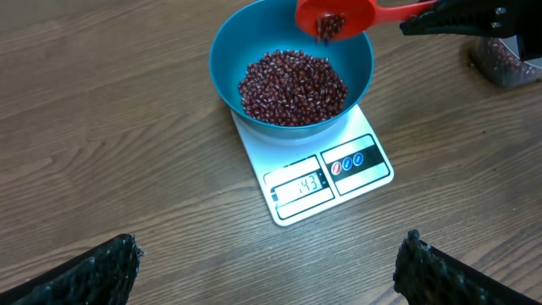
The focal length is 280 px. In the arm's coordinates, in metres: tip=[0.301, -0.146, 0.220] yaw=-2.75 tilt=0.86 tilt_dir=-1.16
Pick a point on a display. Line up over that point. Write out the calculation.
Display: at (298, 184)
Where the gripper would land: (273, 263)
Gap right in the image: about 0.027 m
Gap up in the image: about 0.085 m
Image right, in the arm's axes = (cos(yaw), sin(yaw)) = (cos(-2.75), sin(-2.75)) = (-0.924, -0.382)
Image up, in the arm's axes = (-sin(yaw), cos(yaw)) = (0.382, -0.924)
Move = gap right * image right + gap up * image up = 0.027 * (-0.924, -0.382) + 0.085 * (0.382, -0.924) = (0.008, -0.089) m
New position = tip + move = (0.301, -0.146) + (0.008, -0.089) = (0.309, -0.235) m
Distance to move = sqrt(0.008^2 + (-0.089)^2) = 0.089 m
Lined up to begin with (within 0.02 m)? 0.089 >= 0.02, so no
